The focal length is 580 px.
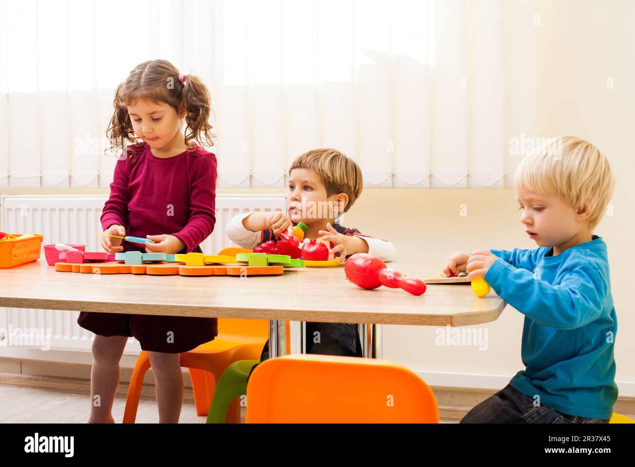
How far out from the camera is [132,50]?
2.21 m

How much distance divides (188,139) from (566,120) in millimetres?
1275

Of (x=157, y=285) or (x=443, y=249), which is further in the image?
(x=443, y=249)

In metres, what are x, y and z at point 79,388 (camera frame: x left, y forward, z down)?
(0.98, 2.40, 0.64)

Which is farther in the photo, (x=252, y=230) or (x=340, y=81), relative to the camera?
(x=340, y=81)

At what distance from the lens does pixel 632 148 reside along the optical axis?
6.43ft

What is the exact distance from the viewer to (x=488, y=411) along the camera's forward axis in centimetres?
105

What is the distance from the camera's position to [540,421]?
3.30 ft

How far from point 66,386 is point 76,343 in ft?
0.81

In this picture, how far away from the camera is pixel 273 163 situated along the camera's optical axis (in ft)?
6.97

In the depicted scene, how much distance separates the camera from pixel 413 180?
2.03 metres

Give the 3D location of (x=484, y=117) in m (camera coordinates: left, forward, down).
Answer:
(-0.57, 1.97, -0.39)

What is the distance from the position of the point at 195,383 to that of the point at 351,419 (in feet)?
4.67

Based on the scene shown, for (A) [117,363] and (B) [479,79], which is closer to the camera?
(A) [117,363]

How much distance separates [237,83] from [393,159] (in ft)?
2.10

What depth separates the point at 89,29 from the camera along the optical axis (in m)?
2.26

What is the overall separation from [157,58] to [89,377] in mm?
1333

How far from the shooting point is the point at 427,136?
201 centimetres

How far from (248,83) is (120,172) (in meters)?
0.65

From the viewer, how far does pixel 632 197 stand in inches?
77.8

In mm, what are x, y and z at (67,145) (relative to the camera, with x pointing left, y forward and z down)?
(985, 2295, -346)
